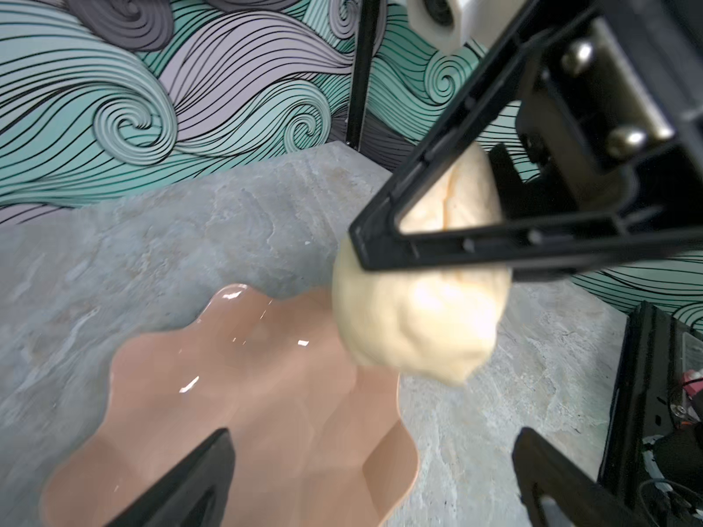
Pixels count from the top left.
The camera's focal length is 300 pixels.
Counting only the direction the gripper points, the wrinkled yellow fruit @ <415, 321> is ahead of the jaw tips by 14 mm.
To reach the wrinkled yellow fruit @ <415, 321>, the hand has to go right.
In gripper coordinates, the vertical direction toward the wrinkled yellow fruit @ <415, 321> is up.
